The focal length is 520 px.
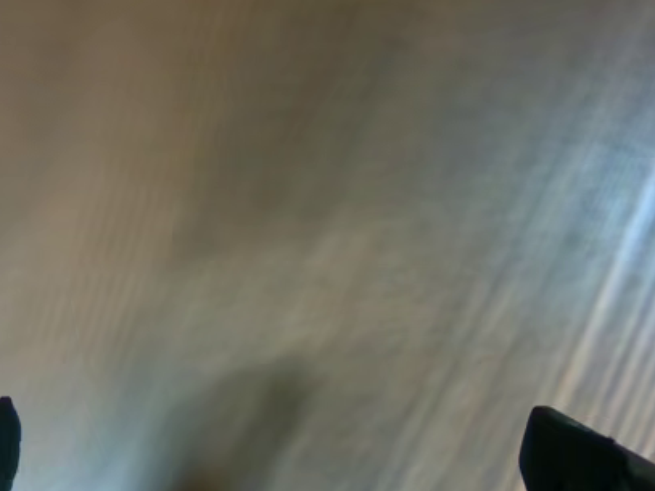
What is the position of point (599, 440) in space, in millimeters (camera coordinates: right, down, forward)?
(40, 29, 82)

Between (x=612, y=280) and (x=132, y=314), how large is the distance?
0.446 ft

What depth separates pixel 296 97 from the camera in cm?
14.8

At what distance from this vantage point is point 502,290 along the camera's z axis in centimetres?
15.3

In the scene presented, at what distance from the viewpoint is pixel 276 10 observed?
147 millimetres

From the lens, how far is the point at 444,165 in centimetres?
15.1

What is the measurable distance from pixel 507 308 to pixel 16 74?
15.7 centimetres

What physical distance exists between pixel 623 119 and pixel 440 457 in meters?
0.11

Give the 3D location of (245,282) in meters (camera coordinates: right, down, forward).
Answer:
(-0.024, 0.011, 0.148)

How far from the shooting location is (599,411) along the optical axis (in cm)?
15.5

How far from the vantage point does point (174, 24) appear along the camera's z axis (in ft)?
0.48

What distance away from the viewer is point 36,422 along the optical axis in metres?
0.15

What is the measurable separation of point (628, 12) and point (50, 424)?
0.664 feet

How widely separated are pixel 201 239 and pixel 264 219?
0.02 m

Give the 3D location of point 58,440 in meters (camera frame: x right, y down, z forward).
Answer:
(-0.079, 0.058, 0.146)

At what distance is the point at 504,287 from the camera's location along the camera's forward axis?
0.15 metres

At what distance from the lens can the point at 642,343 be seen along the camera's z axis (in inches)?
6.12

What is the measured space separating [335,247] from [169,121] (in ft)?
0.20
